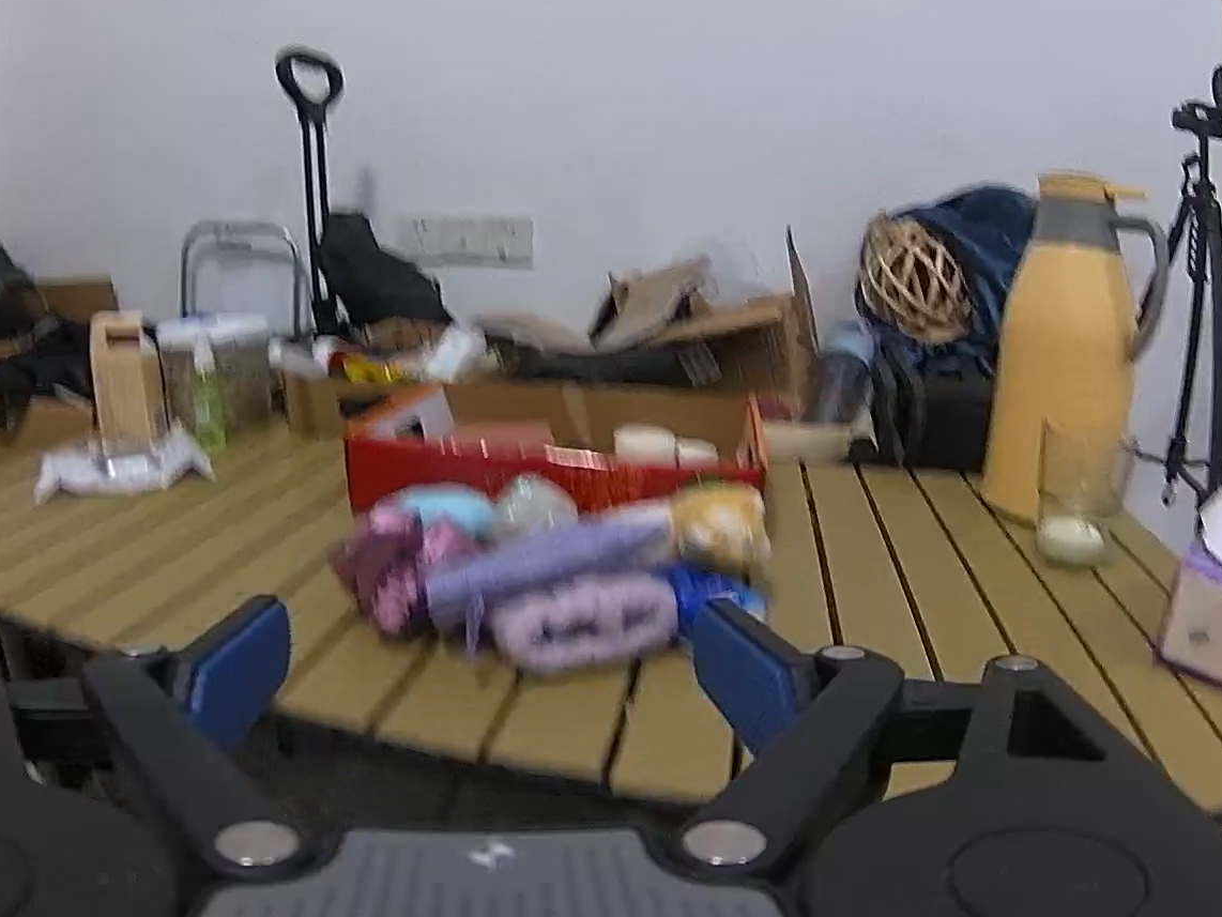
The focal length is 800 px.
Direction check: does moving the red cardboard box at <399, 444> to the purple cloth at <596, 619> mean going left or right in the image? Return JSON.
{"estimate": "right"}
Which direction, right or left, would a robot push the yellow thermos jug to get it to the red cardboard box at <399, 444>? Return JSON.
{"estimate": "left"}
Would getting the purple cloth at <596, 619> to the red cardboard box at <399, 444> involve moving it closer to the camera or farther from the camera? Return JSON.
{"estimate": "farther"}
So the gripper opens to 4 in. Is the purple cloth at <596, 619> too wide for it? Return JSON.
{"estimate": false}
